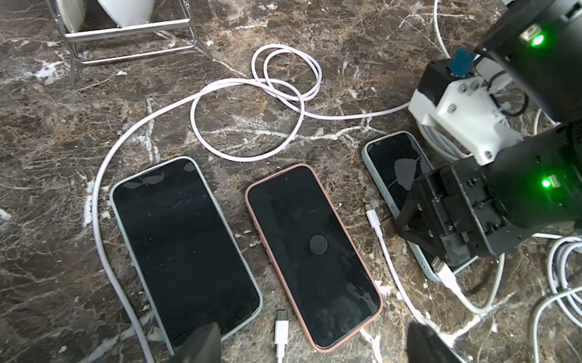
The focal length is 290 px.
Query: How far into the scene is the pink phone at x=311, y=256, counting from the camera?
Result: 10.3 inches
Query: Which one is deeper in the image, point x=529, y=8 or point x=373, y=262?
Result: point x=373, y=262
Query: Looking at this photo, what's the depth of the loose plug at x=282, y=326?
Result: 9.5 inches
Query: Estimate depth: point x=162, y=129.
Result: 11.6 inches
